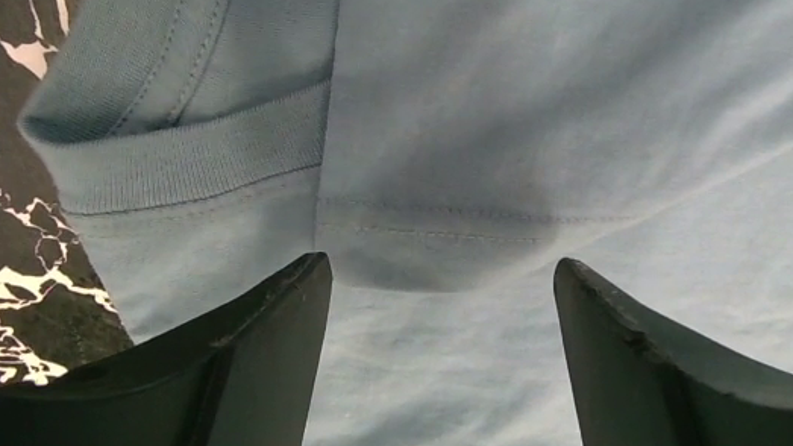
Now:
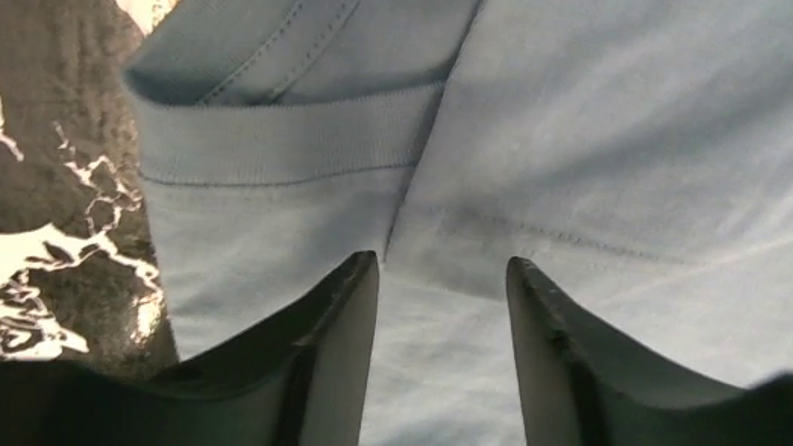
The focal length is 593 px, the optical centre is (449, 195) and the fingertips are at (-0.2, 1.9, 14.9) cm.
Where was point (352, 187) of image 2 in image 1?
[268, 193]
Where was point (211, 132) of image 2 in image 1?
[119, 162]
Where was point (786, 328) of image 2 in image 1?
[758, 268]
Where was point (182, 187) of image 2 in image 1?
[104, 216]
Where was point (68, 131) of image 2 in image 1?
out of view
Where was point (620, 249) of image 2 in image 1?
[546, 217]
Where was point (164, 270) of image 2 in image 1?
[113, 295]
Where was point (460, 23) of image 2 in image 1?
[329, 20]
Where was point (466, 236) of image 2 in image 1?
[386, 227]
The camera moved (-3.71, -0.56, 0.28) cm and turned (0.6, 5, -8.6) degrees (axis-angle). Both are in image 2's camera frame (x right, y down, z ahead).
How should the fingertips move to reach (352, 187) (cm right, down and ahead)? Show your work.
Match in image 1: (268, 193)
Lens distortion: small
Corrected for the turn = (268, 193) rotated by (-0.6, -5, 8.6) degrees = (212, 167)
Disparity in x = 212 - 352 = -140 px
Pixels from centre = 212 - 449 = -237 px
Depth = (focal length · move right - pixels from centre · move ahead) / disparity = (593 · (-3.71) - (-237) · 0.28) / (-140) = (-2200.03 - (-66.36)) / (-140) = -2133.67 / (-140) = 15.2 cm
Right of the camera = (x - centre x) · depth / focal length = (352 - 449) · 15.2 / 593 = -2.5 cm
Down from the camera = (y - centre y) · depth / focal length = (187 - 195) · 15.2 / 593 = -0.2 cm
Offset = (right, down, depth) - fingertips = (-2.5, -0.2, 15.2) - (-0.2, 1.9, 14.9) = (-2.3, -2.1, 0.3) cm
If I closed now, would that point be between the fingertips? no
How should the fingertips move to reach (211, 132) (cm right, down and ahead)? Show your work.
Match in image 1: (119, 162)
Lens distortion: small
Corrected for the turn = (119, 162) rotated by (-0.6, -5, 8.6) degrees = (57, 111)
Disparity in x = 57 - 211 = -154 px
Pixels from centre = 57 - 449 = -392 px
Depth = (focal length · move right - pixels from centre · move ahead) / disparity = (593 · (-3.71) - (-392) · 0.28) / (-154) = (-2200.03 - (-109.76)) / (-154) = -2090.27 / (-154) = 13.6 cm
Right of the camera = (x - centre x) · depth / focal length = (211 - 449) · 13.6 / 593 = -5.5 cm
Down from the camera = (y - centre y) · depth / focal length = (132 - 195) · 13.6 / 593 = -1.4 cm
Offset = (right, down, depth) - fingertips = (-5.5, -1.4, 13.6) - (-0.2, 1.9, 14.9) = (-5.3, -3.3, -1.3) cm
If I closed now, would that point be between the fingertips? no
